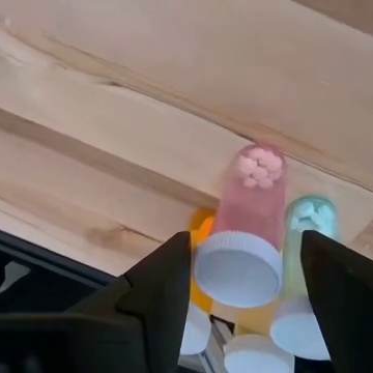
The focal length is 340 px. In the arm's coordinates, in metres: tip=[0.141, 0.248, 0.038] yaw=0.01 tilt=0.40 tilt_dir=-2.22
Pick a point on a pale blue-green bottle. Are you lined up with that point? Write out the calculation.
Pale blue-green bottle: at (309, 222)
Spot straight below the gripper: (252, 243)
Error right in the picture ≈ 0.020 m
Error up in the picture ≈ -0.023 m, ignoring height (the point only appears above the landing spot because of the viewpoint)
Picture right, in the arm's axes = (cos(yaw), sin(yaw)) = (cos(0.01), sin(0.01)) = (1.000, 0.010)
Picture up, in the arm's axes = (-sin(yaw), cos(yaw)) = (-0.010, 1.000)
Move = error right × picture right + error up × picture up = 0.020 × (1.000, 0.010) + (-0.023) × (-0.010, 1.000) = (0.020, -0.023) m
Goal = tip + move = (0.141, 0.248) + (0.020, -0.023) = (0.161, 0.225) m
Distance to move = √(0.020² + (-0.023)²) = 0.030 m
Lined up (within 0.02 m)? 0.030 ≥ 0.02, so no
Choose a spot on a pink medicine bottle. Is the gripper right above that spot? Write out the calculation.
Pink medicine bottle: at (246, 222)
Spot straight below the gripper: (252, 243)
Error right in the picture ≈ -0.004 m
Error up in the picture ≈ 0.001 m
Picture right, in the arm's axes = (cos(yaw), sin(yaw)) = (cos(0.01), sin(0.01)) = (1.000, 0.010)
Picture up, in the arm's axes = (-sin(yaw), cos(yaw)) = (-0.010, 1.000)
Move = error right × picture right + error up × picture up = -0.004 × (1.000, 0.010) + 0.001 × (-0.010, 1.000) = (-0.004, 0.001) m
Goal = tip + move = (0.141, 0.248) + (-0.004, 0.001) = (0.137, 0.249) m
Distance to move = √((-0.004)² + 0.001²) = 0.004 m
Lined up (within 0.02 m)? 0.004 < 0.02, so yes
